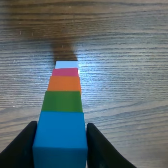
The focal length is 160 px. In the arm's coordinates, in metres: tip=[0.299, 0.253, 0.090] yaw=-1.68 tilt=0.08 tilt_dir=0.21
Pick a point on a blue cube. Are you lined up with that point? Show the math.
Blue cube: at (61, 130)
Spot straight below the gripper: (61, 130)
Gap right in the picture ≈ 0.001 m
Gap up in the picture ≈ 0.013 m
Picture right, in the arm's axes = (cos(yaw), sin(yaw)) = (cos(-1.68), sin(-1.68)) = (-0.109, -0.994)
Picture up, in the arm's axes = (-sin(yaw), cos(yaw)) = (0.994, -0.109)
Move = gap right * picture right + gap up * picture up = 0.001 * (-0.109, -0.994) + 0.013 * (0.994, -0.109) = (0.013, -0.002) m
Goal = tip + move = (0.299, 0.253) + (0.013, -0.002) = (0.312, 0.251) m
Length of the move = sqrt(0.013^2 + (-0.002)^2) = 0.013 m
Lined up (within 0.02 m)? 0.013 < 0.02, so yes
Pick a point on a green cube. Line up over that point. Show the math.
Green cube: at (61, 100)
Spot straight below the gripper: (61, 130)
Gap right in the picture ≈ 0.000 m
Gap up in the picture ≈ 0.015 m
Picture right, in the arm's axes = (cos(yaw), sin(yaw)) = (cos(-1.68), sin(-1.68)) = (-0.109, -0.994)
Picture up, in the arm's axes = (-sin(yaw), cos(yaw)) = (0.994, -0.109)
Move = gap right * picture right + gap up * picture up = 0.000 * (-0.109, -0.994) + 0.015 * (0.994, -0.109) = (0.015, -0.002) m
Goal = tip + move = (0.299, 0.253) + (0.015, -0.002) = (0.314, 0.251) m
Length of the move = sqrt(0.015^2 + (-0.002)^2) = 0.015 m
Lined up before moving (within 0.02 m)? 0.015 < 0.02, so yes
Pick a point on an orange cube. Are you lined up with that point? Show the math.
Orange cube: at (65, 83)
Spot straight below the gripper: (61, 130)
Gap right in the picture ≈ 0.001 m
Gap up in the picture ≈ 0.015 m
Picture right, in the arm's axes = (cos(yaw), sin(yaw)) = (cos(-1.68), sin(-1.68)) = (-0.109, -0.994)
Picture up, in the arm's axes = (-sin(yaw), cos(yaw)) = (0.994, -0.109)
Move = gap right * picture right + gap up * picture up = 0.001 * (-0.109, -0.994) + 0.015 * (0.994, -0.109) = (0.015, -0.003) m
Goal = tip + move = (0.299, 0.253) + (0.015, -0.003) = (0.314, 0.250) m
Length of the move = sqrt(0.015^2 + (-0.003)^2) = 0.015 m
Lined up (within 0.02 m)? 0.015 < 0.02, so yes
